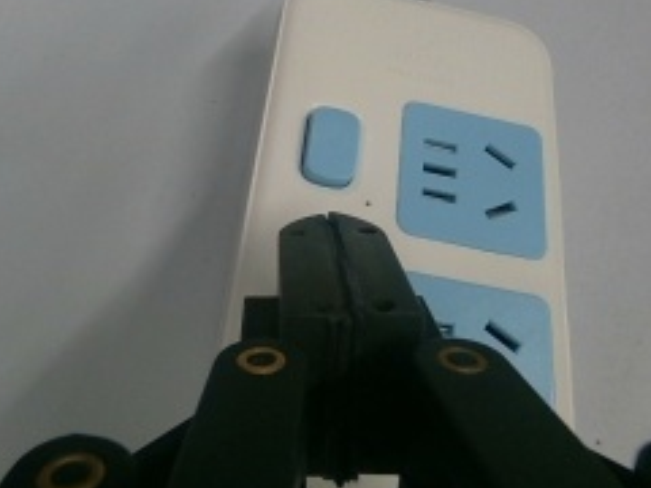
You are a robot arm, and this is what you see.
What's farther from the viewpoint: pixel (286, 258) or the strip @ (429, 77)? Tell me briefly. Farther: the strip @ (429, 77)
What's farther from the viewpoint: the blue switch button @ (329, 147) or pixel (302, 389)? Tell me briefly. Farther: the blue switch button @ (329, 147)
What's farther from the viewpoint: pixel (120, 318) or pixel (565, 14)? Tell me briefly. Farther: pixel (565, 14)
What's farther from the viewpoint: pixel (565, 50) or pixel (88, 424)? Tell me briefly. Farther: pixel (565, 50)
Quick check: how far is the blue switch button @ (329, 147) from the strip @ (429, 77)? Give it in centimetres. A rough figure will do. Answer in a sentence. I'd say 3 centimetres.
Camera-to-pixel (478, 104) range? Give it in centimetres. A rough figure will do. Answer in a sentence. It's 14 centimetres away.
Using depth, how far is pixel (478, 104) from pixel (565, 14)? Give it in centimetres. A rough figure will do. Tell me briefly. 9 centimetres
